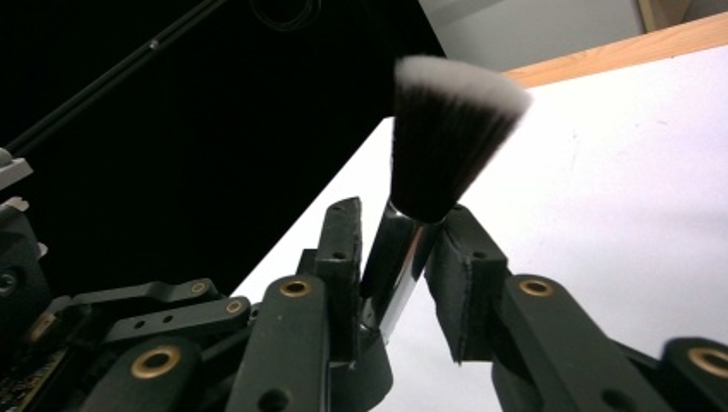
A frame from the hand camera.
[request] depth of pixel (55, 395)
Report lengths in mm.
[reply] 108 millimeters
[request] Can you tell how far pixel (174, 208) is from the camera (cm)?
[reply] 110.8 centimeters
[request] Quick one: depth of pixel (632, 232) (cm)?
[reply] 23.4 centimeters
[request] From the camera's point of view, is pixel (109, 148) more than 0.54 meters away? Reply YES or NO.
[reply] YES
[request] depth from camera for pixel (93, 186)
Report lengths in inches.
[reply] 38.8 inches
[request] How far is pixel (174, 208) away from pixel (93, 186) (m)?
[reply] 0.206 meters
